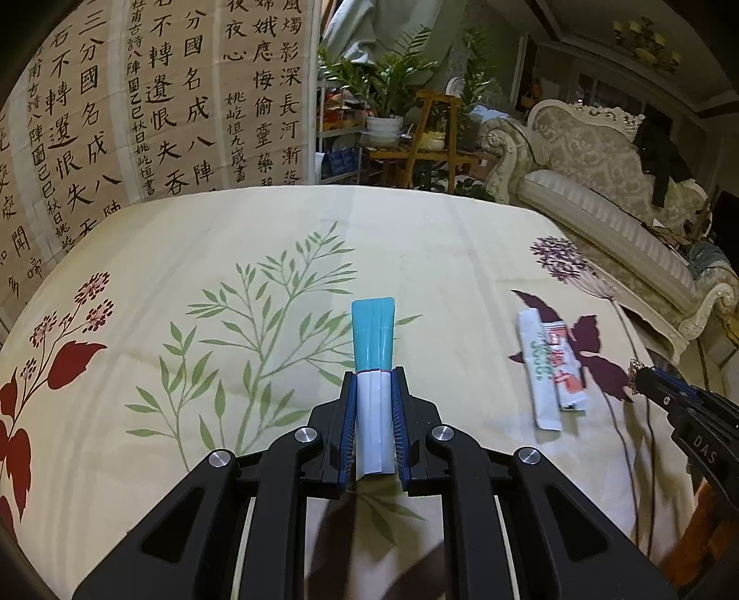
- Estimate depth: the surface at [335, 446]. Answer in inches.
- Around 2.9 inches.
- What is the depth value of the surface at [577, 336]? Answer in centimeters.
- Depth: 20.1 centimeters.
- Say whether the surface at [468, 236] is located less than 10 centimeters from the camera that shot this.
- no
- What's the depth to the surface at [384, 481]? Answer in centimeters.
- Around 12.3 centimeters.
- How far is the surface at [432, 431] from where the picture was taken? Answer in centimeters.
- About 7.4 centimeters.
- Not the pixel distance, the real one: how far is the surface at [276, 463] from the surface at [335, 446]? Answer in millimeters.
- ~18 millimeters
